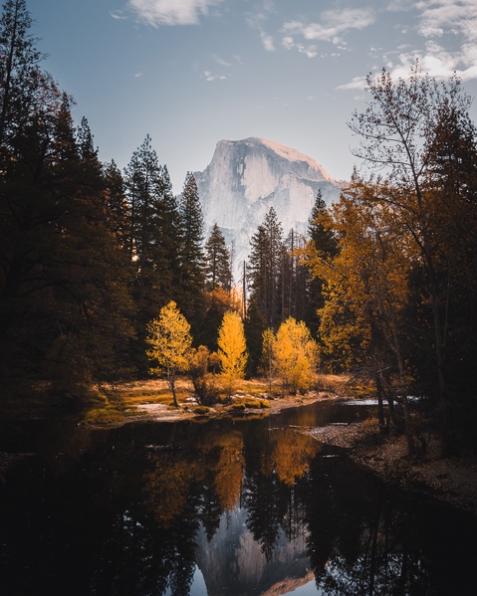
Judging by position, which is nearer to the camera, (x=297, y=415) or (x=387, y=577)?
(x=387, y=577)

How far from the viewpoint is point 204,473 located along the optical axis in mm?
18450

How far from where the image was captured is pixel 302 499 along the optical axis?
1458 centimetres

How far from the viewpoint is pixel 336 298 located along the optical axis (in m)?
18.2

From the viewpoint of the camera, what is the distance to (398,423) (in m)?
20.6

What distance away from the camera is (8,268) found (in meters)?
14.7

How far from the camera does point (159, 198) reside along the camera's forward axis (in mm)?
47516

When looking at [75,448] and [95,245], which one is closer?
[95,245]

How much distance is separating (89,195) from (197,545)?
11.9 metres

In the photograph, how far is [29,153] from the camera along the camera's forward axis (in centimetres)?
1296

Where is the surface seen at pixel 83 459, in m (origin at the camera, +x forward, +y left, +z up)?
(19.83, 7.52, -7.82)

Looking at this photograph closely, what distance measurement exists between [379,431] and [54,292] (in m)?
17.1

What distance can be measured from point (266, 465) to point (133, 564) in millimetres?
10506

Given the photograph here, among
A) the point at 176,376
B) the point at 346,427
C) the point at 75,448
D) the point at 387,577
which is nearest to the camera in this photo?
the point at 387,577

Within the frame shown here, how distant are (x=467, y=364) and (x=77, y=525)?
48.0ft

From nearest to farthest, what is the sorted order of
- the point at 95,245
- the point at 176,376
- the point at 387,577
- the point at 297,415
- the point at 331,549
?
the point at 387,577 → the point at 331,549 → the point at 95,245 → the point at 297,415 → the point at 176,376

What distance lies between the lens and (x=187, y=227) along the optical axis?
56055 millimetres

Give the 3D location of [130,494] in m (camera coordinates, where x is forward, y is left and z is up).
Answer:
(15.16, 3.99, -7.29)

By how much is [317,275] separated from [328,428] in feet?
45.0

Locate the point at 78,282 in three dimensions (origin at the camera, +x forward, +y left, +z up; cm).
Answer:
(1379, 543, 54)

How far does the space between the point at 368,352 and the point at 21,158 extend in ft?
52.3

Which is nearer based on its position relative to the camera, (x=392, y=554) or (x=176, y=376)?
(x=392, y=554)

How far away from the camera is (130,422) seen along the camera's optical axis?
30394 millimetres
